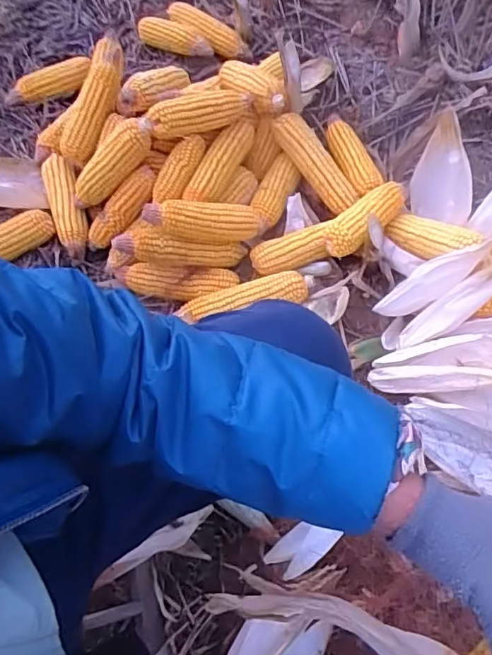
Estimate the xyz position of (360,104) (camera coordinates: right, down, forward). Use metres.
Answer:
(0.217, -0.417, 0.991)

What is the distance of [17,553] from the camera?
10.68 inches

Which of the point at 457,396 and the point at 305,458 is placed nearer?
the point at 305,458

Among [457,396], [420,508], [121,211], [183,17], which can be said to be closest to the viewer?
[420,508]

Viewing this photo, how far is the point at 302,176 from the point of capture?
3.030ft

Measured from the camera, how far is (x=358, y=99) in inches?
39.12

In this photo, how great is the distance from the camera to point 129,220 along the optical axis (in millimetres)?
911

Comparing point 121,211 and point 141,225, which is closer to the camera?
point 141,225

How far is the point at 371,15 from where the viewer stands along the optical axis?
1.100 m

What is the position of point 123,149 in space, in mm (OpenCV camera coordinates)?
(-190, -278, 855)

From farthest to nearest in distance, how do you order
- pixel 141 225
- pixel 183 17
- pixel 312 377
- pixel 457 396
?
pixel 183 17 → pixel 141 225 → pixel 457 396 → pixel 312 377

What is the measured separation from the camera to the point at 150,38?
1202 mm

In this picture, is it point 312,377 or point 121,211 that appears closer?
point 312,377

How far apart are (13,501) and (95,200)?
74.4 centimetres

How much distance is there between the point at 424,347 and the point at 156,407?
1.680 feet

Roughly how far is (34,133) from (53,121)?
0.044 m

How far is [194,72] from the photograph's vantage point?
1.176 meters

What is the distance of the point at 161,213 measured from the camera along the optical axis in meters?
0.803

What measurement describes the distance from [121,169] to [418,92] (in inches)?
22.17

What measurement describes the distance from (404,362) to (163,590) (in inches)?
17.46

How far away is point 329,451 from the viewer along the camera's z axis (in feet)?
0.970

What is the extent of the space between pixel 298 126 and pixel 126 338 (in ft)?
2.364

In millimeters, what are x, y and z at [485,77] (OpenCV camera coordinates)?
(427, -443, 918)
